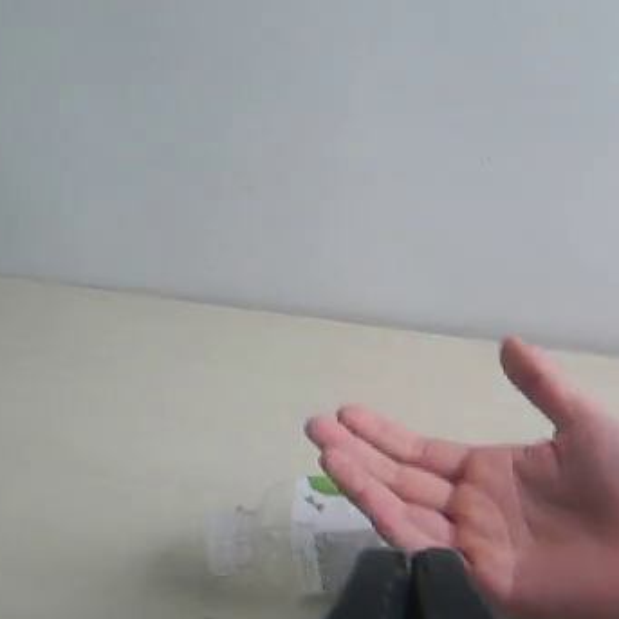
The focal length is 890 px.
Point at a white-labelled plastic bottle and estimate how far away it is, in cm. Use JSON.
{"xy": [300, 542], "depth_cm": 53.1}
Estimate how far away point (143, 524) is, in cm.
63.5
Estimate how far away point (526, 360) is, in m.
0.37
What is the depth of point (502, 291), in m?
0.81
